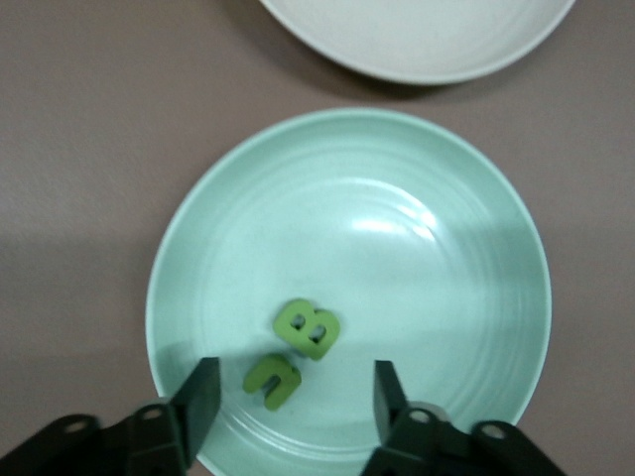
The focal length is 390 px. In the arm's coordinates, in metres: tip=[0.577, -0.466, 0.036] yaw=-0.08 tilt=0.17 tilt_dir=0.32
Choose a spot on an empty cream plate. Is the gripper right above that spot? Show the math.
Empty cream plate: pixel (427, 34)
Where the gripper would land: (291, 366)
Error right in the picture ≈ 0.074 m
Error up in the picture ≈ 0.168 m
Picture right, in the arm's axes = (cos(yaw), sin(yaw)) = (cos(-0.08), sin(-0.08)) = (0.997, -0.080)
Picture up, in the arm's axes = (-sin(yaw), cos(yaw)) = (0.080, 0.997)
Move = error right * picture right + error up * picture up = 0.074 * (0.997, -0.080) + 0.168 * (0.080, 0.997) = (0.087, 0.162) m
Goal = tip + move = (0.577, -0.466) + (0.087, 0.162) = (0.664, -0.304) m
Distance to move = sqrt(0.087^2 + 0.162^2) = 0.184 m
Lined up (within 0.02 m)? 0.184 >= 0.02, so no
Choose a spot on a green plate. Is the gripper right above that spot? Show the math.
Green plate: pixel (446, 298)
Where the gripper would land: (291, 366)
Error right in the picture ≈ 0.085 m
Error up in the picture ≈ 0.029 m
Picture right, in the arm's axes = (cos(yaw), sin(yaw)) = (cos(-0.08), sin(-0.08)) = (0.997, -0.080)
Picture up, in the arm's axes = (-sin(yaw), cos(yaw)) = (0.080, 0.997)
Move = error right * picture right + error up * picture up = 0.085 * (0.997, -0.080) + 0.029 * (0.080, 0.997) = (0.087, 0.022) m
Goal = tip + move = (0.577, -0.466) + (0.087, 0.022) = (0.664, -0.444) m
Distance to move = sqrt(0.087^2 + 0.022^2) = 0.090 m
Lined up (within 0.02 m)? 0.090 >= 0.02, so no
